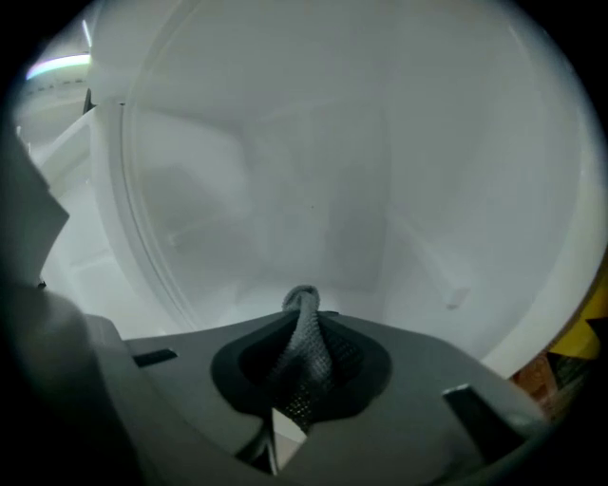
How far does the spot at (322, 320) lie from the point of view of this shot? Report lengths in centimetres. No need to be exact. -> Roughly 9 centimeters.
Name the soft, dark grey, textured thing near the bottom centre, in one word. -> Cloth
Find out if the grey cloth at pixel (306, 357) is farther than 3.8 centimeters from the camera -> Yes.
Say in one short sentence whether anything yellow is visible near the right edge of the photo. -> Yes, there is something yellow near the right edge.
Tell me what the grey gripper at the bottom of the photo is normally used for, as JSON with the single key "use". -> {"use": "grasping and holding objects"}
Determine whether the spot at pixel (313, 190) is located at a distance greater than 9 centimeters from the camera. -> Yes.
